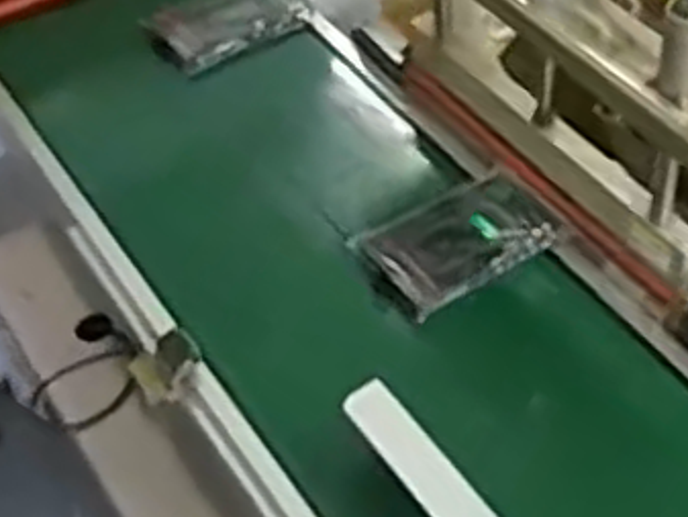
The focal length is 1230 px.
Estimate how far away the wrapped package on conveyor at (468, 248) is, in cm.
96.8
